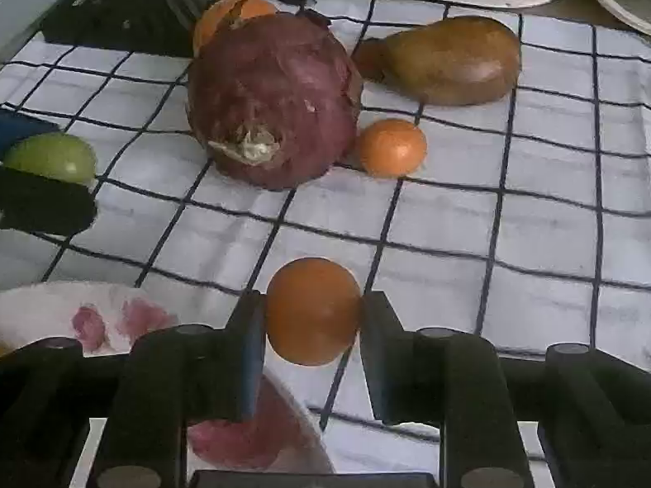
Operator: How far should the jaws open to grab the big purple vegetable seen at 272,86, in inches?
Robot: 2.9 inches or so.
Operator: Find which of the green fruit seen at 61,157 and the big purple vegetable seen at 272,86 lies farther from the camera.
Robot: The big purple vegetable sits farther back.
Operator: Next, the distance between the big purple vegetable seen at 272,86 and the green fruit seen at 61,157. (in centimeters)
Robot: Just about 8.9 centimeters.
